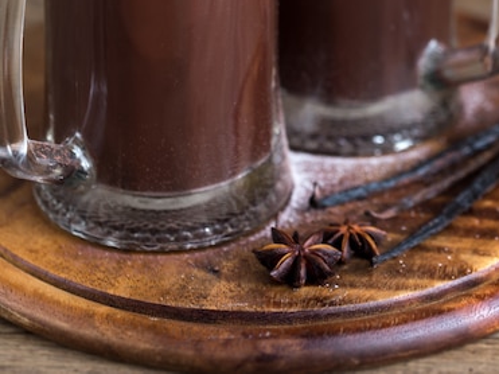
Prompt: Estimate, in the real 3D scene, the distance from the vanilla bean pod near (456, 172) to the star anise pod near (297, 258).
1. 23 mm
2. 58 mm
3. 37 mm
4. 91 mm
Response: 4. 91 mm

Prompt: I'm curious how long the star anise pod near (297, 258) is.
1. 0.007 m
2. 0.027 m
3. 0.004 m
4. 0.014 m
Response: 2. 0.027 m

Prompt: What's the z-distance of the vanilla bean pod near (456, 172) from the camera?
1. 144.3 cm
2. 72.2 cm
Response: 2. 72.2 cm

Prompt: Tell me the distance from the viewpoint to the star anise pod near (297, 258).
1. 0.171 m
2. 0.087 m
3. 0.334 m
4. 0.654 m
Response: 4. 0.654 m

